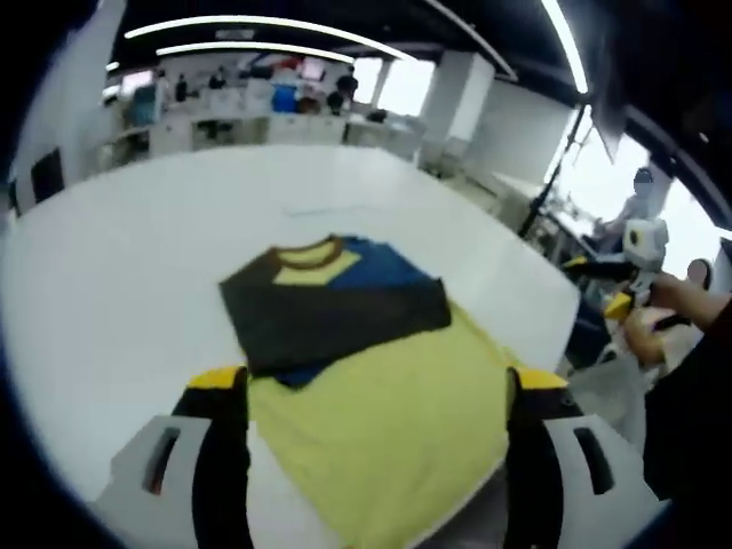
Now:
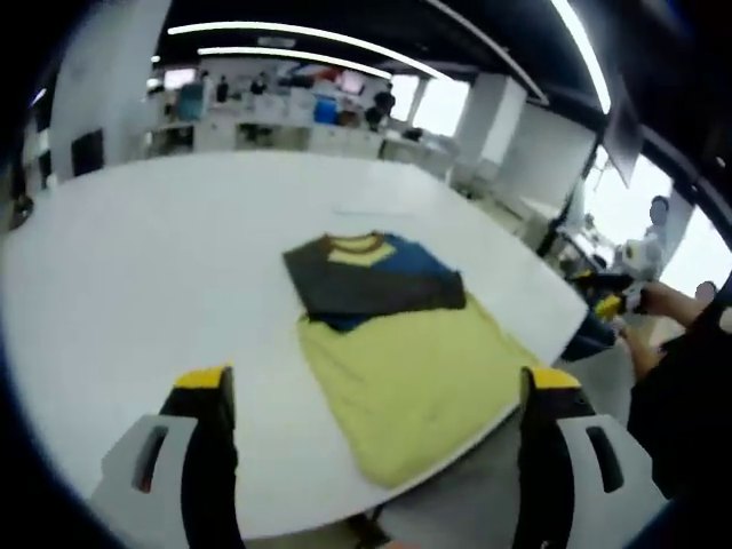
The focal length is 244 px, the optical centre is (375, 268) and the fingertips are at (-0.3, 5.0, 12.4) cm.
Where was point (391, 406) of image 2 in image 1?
[368, 475]
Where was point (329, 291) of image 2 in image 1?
[276, 332]
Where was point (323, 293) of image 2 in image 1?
[267, 336]
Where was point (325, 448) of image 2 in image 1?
[290, 527]
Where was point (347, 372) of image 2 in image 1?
[308, 438]
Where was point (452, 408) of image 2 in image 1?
[444, 461]
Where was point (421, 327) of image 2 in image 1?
[397, 361]
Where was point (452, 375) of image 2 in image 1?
[441, 421]
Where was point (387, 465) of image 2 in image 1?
[372, 540]
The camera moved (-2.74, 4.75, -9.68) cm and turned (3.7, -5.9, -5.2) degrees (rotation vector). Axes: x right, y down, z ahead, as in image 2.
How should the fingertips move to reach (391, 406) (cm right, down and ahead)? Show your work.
Match in image 1: (368, 475)
Lens distortion: too large to triangulate
Depth by eye ≈ 25.6 cm
Right of the camera ≈ 2.0 cm
Down from the camera ≈ 16.5 cm
Offset = (right, down, depth) − fingertips = (2.0, 16.5, 25.6) − (-0.3, 5.0, 12.4) = (2.3, 11.5, 13.2) cm
Is that point where the fingertips would close? no
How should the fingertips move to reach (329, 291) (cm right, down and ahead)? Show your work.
Match in image 1: (276, 332)
Lens distortion: too large to triangulate
Depth by eye ≈ 37.3 cm
Right of the camera = (x − centre x) × depth / focal length = (329 − 375) × 37.3 / 244 = -7.0 cm
Down from the camera = (y − centre y) × depth / focal length = (291 − 268) × 37.3 / 244 = 3.5 cm
Offset = (right, down, depth) − fingertips = (-7.0, 3.5, 37.3) − (-0.3, 5.0, 12.4) = (-6.7, -1.5, 24.9) cm
Is that point where the fingertips would close? no
